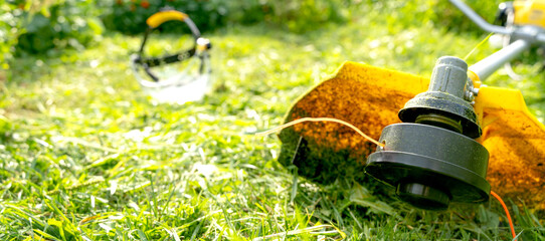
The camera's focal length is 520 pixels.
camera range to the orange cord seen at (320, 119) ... 543 millimetres
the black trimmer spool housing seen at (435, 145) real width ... 102 millimetres
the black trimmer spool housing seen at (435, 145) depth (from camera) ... 479 millimetres
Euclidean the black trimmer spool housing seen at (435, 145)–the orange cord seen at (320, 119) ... 121 millimetres
